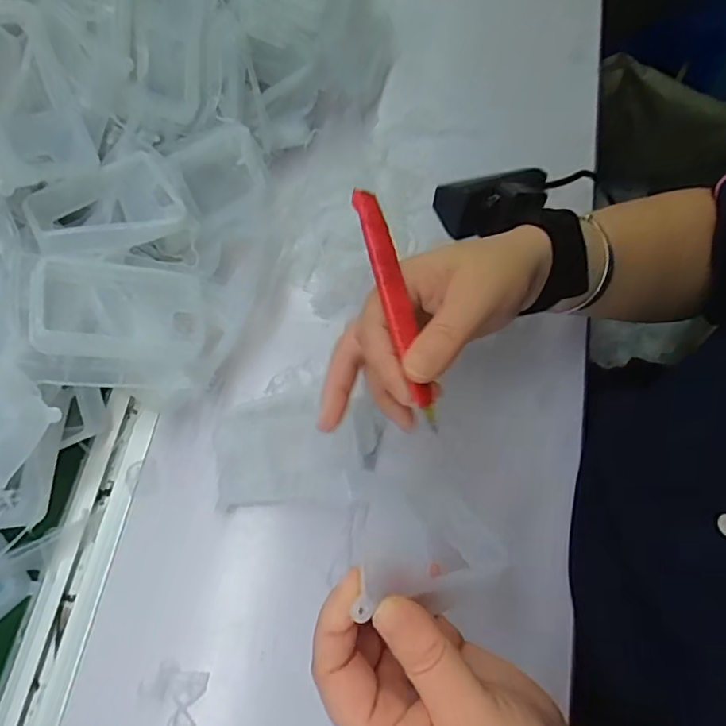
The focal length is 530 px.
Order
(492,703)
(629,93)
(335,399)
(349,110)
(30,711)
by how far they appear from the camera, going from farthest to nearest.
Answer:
(629,93), (349,110), (30,711), (335,399), (492,703)

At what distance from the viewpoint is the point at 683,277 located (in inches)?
13.90

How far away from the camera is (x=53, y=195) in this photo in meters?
0.352

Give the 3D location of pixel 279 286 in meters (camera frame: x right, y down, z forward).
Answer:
(-0.064, -0.059, 0.411)

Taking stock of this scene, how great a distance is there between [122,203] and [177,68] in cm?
10.2

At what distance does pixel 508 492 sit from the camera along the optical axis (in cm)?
37.9

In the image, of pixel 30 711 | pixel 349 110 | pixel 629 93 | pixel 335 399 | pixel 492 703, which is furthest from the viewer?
pixel 629 93

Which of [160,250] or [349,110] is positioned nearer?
[160,250]

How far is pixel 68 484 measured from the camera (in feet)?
1.184

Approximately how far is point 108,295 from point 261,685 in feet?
0.856

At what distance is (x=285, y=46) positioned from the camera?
0.401 meters

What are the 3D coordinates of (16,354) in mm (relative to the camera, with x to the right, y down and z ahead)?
(-192, -5, 296)

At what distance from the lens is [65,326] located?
0.327 m

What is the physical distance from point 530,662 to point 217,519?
22.3cm

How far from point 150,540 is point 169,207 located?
0.221m

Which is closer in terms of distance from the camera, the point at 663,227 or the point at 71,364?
the point at 71,364

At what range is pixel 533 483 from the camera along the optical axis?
1.252 ft

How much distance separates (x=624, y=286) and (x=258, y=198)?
0.256 metres

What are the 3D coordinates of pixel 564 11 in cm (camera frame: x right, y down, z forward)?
(32.8, -57.2, 87.0)

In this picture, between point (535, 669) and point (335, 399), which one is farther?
point (535, 669)

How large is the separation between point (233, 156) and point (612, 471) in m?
0.352

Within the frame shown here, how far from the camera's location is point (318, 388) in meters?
0.381

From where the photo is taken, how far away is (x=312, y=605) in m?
0.347
